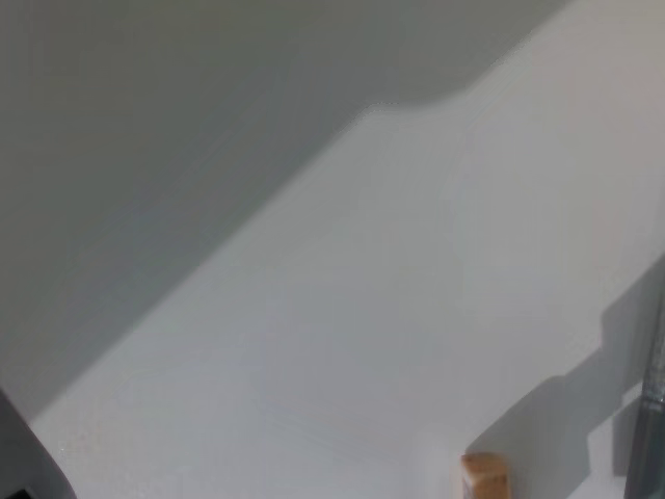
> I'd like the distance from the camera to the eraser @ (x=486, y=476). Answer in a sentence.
The eraser @ (x=486, y=476) appears at a camera distance of 19.9 cm.
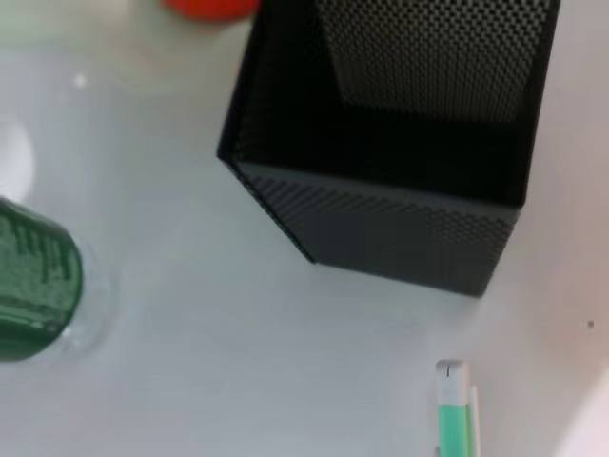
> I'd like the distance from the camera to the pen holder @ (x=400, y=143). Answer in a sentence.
The pen holder @ (x=400, y=143) appears at a camera distance of 24.7 cm.
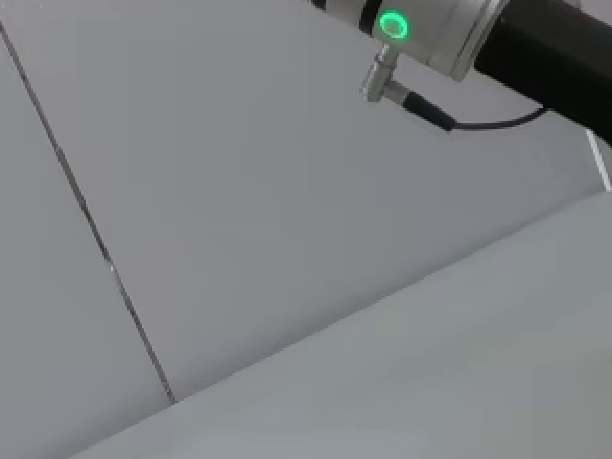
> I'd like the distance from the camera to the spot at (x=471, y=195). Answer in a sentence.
The spot at (x=471, y=195) appears at a camera distance of 105.1 cm.
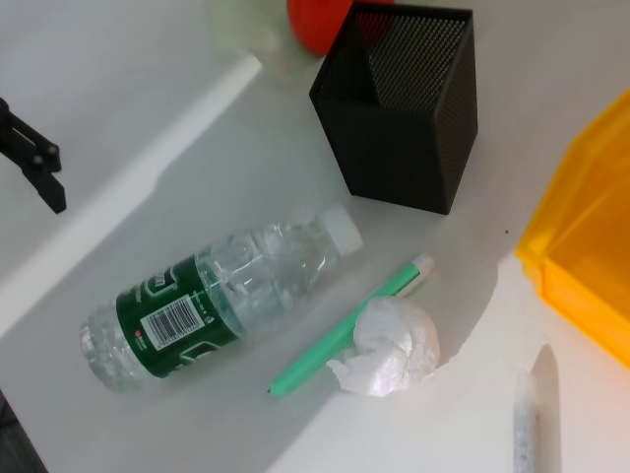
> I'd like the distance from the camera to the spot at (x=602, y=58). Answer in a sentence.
The spot at (x=602, y=58) appears at a camera distance of 42.2 cm.
